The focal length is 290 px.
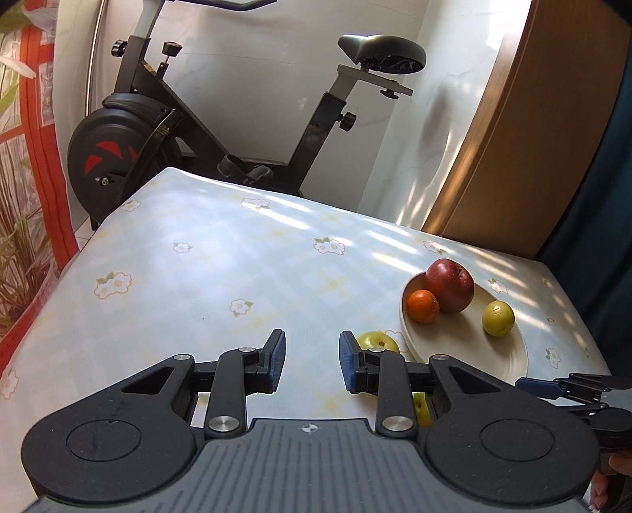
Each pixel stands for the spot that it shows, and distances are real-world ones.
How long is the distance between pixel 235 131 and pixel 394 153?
0.57 meters

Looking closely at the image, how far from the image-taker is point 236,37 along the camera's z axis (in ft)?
2.47

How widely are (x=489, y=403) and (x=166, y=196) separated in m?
0.47

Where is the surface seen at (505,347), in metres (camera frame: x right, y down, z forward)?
(0.259, 0.108, 0.322)

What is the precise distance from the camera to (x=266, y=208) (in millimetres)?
442

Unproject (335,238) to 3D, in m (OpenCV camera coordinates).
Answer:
(0.035, -0.041, 0.423)

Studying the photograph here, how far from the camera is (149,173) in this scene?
758 mm

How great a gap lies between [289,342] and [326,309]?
62mm

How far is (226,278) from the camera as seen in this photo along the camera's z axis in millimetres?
317

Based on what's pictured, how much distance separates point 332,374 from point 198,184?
1.214 ft

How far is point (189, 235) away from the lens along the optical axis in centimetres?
35.4

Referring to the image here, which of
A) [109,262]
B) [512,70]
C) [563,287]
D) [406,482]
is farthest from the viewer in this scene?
[563,287]

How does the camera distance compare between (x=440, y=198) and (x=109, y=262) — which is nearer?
(x=109, y=262)

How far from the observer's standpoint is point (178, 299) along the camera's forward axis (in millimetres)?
278

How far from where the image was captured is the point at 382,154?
100.2 centimetres

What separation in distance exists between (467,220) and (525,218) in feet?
0.53

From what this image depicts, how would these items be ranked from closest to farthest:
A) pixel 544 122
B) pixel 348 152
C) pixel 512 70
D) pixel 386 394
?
pixel 386 394 → pixel 512 70 → pixel 544 122 → pixel 348 152

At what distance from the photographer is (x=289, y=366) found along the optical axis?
0.841 ft

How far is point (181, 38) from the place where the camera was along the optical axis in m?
0.72

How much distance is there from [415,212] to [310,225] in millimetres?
372

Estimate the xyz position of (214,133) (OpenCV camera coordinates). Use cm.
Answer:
(-36.2, -49.9, 98.2)

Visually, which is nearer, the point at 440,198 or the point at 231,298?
the point at 231,298

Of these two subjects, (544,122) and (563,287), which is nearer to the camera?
(544,122)
